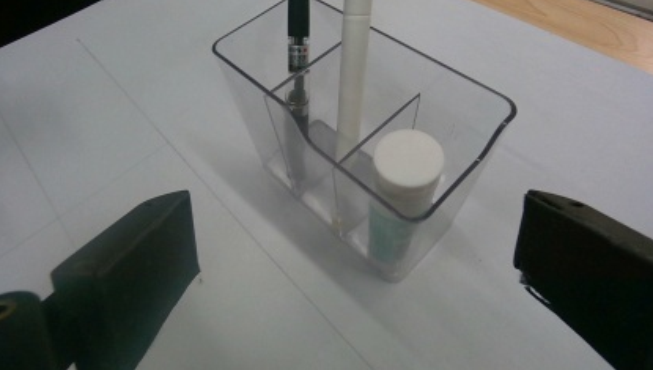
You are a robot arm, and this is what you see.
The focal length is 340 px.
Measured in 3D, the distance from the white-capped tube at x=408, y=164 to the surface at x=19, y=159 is 315 millimetres.
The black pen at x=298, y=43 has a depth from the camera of 183 millimetres.
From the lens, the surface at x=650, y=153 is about 229 millimetres away.
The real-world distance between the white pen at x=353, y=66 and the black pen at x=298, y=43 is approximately 40 millimetres.
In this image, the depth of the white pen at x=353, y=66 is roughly 161 millimetres.
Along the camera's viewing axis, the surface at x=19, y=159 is 271 millimetres out.
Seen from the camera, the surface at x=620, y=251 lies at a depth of 67 millimetres.
